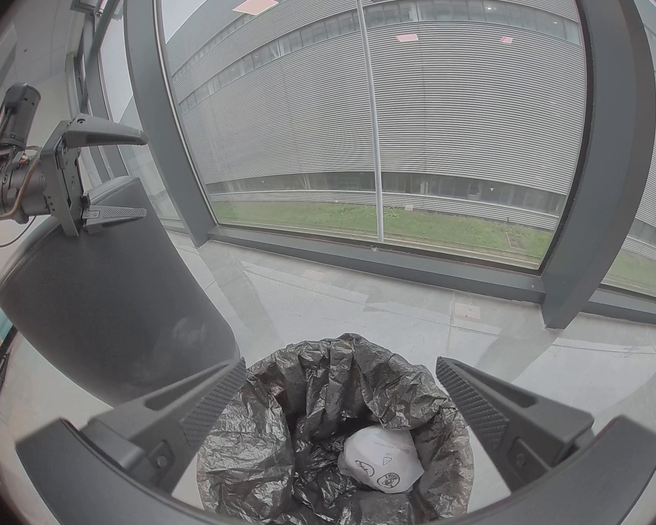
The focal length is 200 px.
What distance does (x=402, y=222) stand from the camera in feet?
1.842

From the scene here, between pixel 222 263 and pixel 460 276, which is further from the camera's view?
pixel 222 263

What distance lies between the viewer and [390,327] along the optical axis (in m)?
0.465

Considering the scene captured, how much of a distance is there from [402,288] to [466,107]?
478 millimetres

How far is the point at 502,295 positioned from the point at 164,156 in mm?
1365

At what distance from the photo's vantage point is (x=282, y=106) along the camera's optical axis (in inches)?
19.95

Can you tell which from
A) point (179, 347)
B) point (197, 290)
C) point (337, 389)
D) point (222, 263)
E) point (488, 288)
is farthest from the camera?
point (222, 263)

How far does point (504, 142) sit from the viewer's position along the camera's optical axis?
31.0 centimetres

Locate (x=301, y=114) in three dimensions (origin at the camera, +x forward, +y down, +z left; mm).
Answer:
(500, -418, 80)

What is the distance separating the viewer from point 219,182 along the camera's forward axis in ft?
2.753

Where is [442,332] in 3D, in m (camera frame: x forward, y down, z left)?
(0.421, 0.165, -0.265)

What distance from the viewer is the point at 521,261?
433 mm

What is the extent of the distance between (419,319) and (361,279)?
0.210m

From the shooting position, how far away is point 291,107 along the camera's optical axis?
498 mm

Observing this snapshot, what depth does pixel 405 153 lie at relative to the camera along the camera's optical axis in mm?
444

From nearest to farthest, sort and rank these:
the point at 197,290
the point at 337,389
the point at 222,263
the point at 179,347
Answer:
the point at 337,389, the point at 179,347, the point at 197,290, the point at 222,263

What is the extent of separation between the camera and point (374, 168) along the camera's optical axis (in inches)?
19.92

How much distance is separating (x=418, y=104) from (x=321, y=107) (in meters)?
0.252

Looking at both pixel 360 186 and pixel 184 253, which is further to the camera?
pixel 184 253

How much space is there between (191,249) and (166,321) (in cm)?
90.8

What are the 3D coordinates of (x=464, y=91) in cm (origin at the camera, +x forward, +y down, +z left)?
(29.3, -36.1, -28.4)

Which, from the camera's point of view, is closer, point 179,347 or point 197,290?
point 179,347

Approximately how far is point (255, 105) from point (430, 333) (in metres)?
0.828
